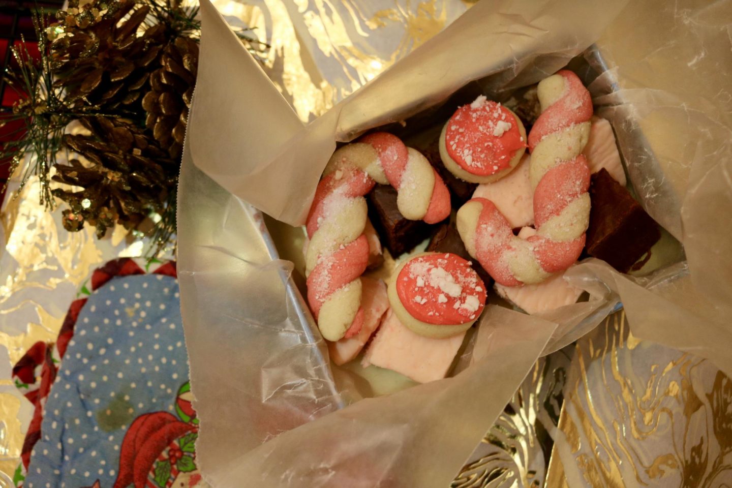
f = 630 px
The scene depth at the fudge piece at pixel [618, 224] is 10.3 inches.
Along the camera's viewing axis, the pine cone at pixel [114, 176] is 10.4 inches out.
The depth of the spot at pixel [355, 199] is 10.6 inches.
The depth of the spot at pixel [46, 267] is 12.4 inches.
The depth of the spot at pixel [519, 365] is 9.1 inches.
The spot at pixel [71, 362] sits 11.9 inches from the camera.
